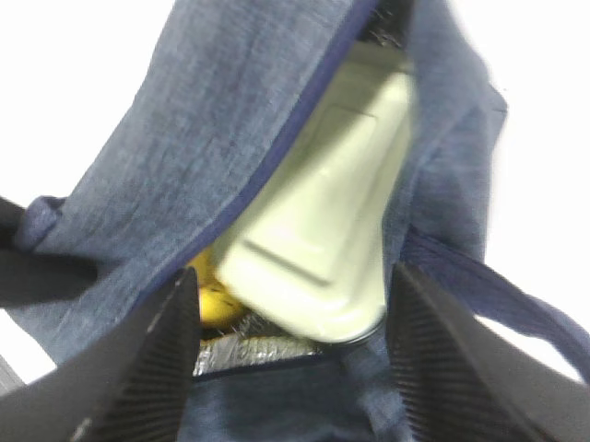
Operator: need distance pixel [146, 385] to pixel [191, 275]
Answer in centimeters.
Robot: 3.5
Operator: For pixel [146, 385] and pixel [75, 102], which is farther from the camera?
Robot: pixel [75, 102]
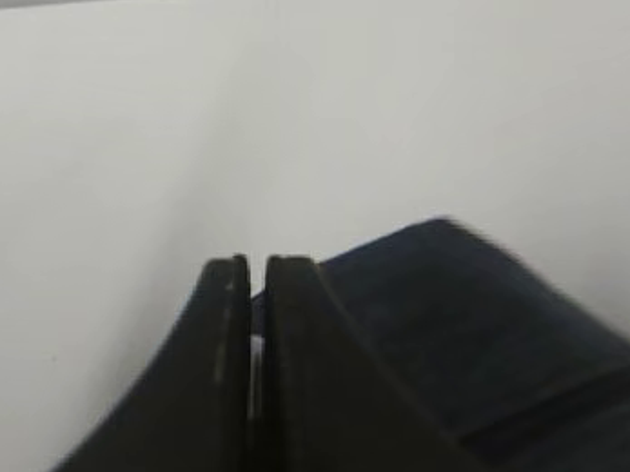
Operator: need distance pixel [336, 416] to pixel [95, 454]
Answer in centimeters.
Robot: 2.1
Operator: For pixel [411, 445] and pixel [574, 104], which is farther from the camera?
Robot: pixel [574, 104]
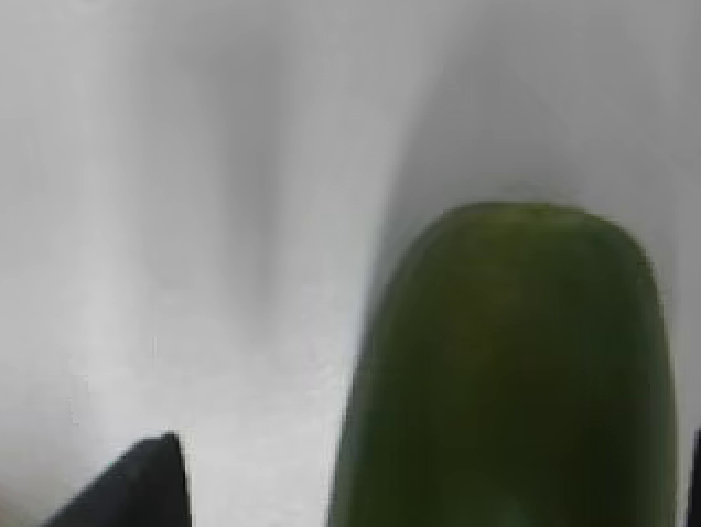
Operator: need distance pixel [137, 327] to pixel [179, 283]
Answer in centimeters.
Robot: 0.9
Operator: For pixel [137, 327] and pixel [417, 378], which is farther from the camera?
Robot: pixel [137, 327]
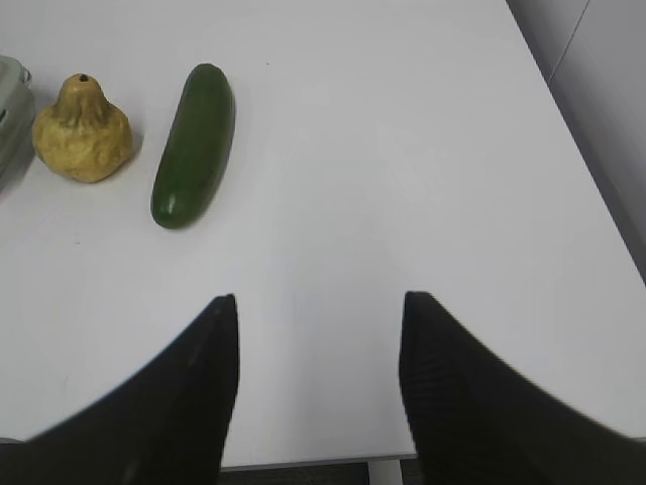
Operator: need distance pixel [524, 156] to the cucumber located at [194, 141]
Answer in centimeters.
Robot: 29.5
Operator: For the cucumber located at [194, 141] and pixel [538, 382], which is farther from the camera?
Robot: cucumber located at [194, 141]
